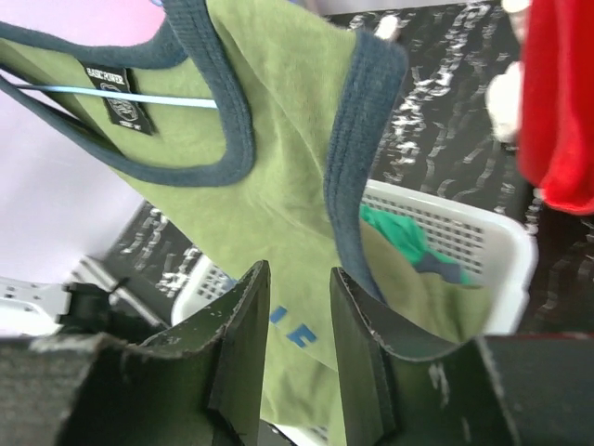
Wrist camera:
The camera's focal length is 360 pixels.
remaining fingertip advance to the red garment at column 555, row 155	14 cm
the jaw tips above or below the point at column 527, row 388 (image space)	above
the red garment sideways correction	right by 20 cm
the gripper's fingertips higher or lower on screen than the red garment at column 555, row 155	lower
